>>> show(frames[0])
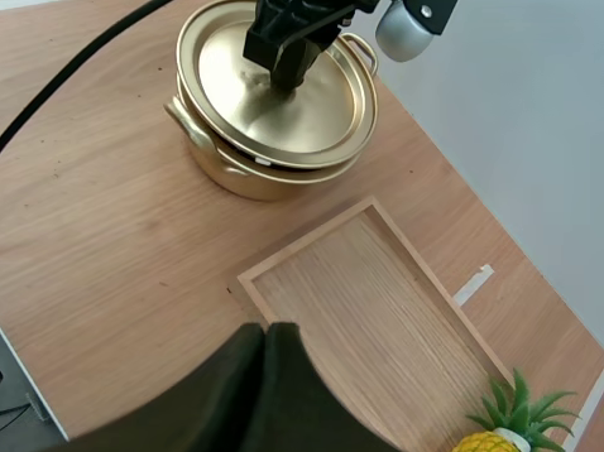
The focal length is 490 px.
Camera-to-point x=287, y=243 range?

42.8 cm

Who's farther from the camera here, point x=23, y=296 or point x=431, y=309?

Point x=431, y=309

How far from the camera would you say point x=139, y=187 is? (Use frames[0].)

39.8 cm

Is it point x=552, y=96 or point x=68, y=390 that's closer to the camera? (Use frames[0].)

Point x=68, y=390

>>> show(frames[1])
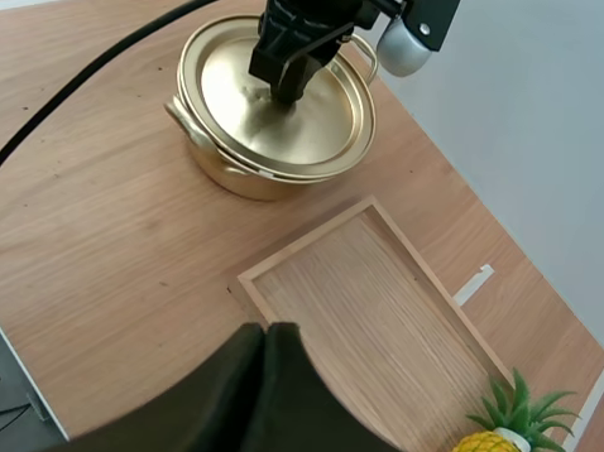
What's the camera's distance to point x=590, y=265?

48.5 cm

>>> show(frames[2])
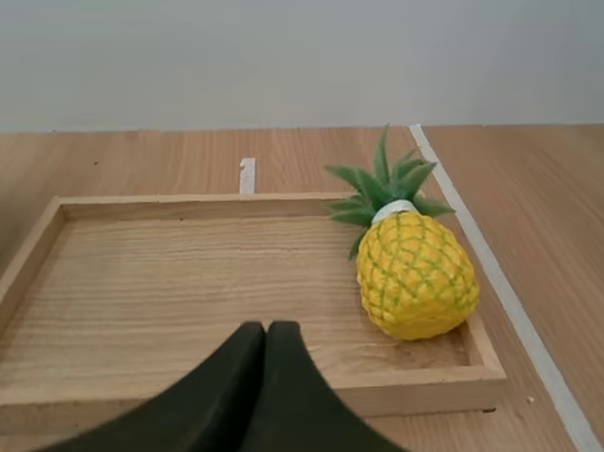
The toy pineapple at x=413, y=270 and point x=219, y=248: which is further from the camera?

Point x=219, y=248

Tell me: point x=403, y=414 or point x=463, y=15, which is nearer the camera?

Point x=403, y=414

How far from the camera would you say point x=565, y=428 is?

22.8 cm

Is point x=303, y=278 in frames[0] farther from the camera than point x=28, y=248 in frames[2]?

Yep

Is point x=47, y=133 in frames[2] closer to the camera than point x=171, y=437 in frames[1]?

Nope

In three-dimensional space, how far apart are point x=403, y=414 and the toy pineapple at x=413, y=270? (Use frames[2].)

7.0 cm

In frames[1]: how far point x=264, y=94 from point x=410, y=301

22.0 cm

